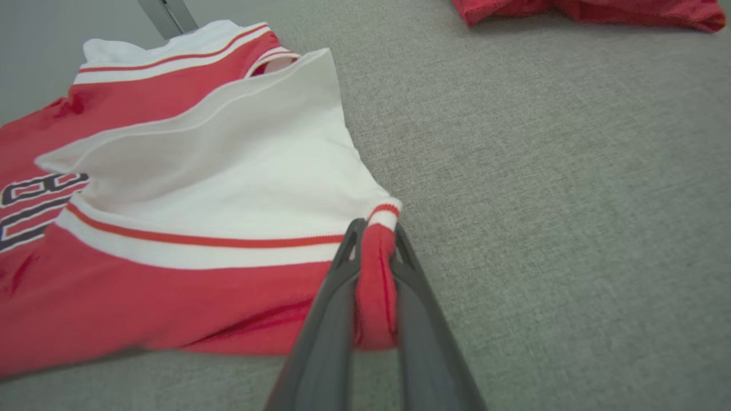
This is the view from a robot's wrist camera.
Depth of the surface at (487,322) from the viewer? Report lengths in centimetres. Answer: 9.1
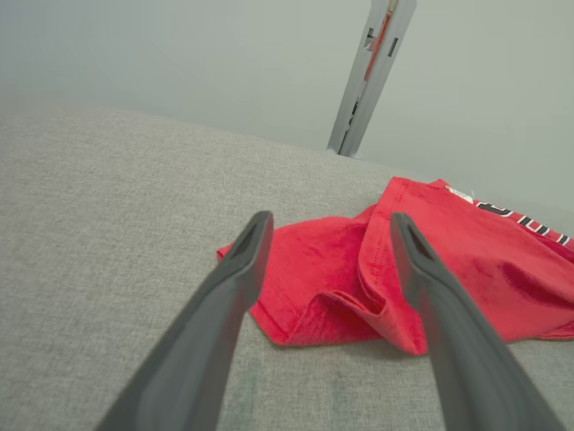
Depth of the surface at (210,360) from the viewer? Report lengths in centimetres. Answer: 6.4
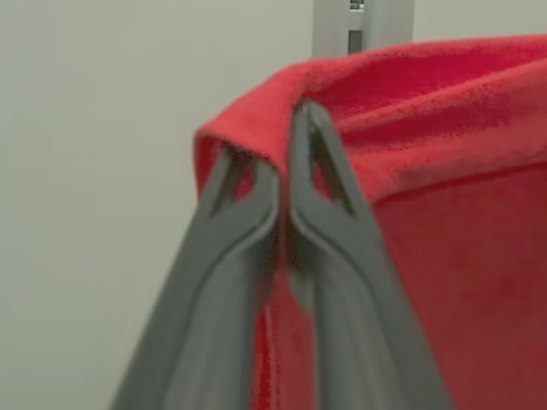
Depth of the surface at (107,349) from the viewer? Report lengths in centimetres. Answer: 47.5
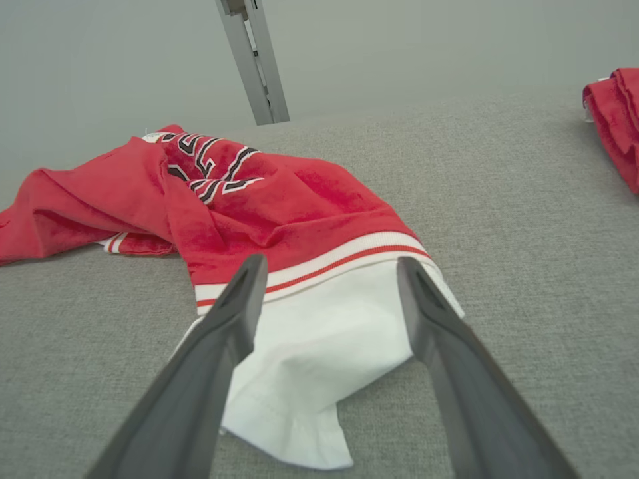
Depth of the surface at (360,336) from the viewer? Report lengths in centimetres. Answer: 14.9
